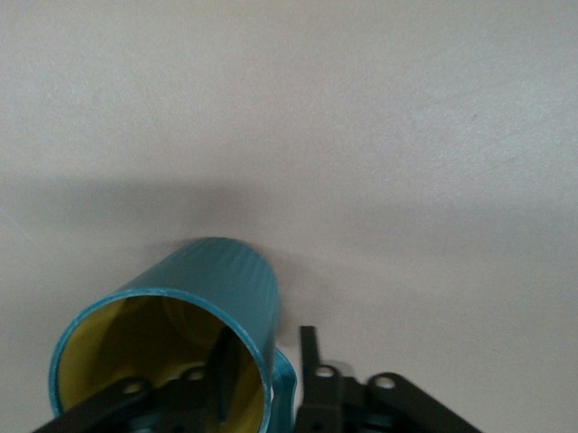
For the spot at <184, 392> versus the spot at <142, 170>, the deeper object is the spot at <142, 170>.
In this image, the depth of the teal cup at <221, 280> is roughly 15.1 centimetres.
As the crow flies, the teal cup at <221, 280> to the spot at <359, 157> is 10.9 centimetres.
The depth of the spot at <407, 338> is 22.1 centimetres.
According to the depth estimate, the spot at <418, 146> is 20.4 centimetres from the camera.
